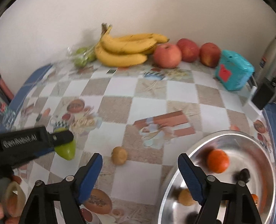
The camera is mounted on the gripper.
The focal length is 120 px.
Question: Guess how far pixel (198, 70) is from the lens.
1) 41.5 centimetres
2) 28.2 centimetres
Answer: 2

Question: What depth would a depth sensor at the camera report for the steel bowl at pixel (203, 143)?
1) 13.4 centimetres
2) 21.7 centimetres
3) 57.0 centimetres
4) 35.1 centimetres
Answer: 1

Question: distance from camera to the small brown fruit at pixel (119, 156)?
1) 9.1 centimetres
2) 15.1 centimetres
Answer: 2

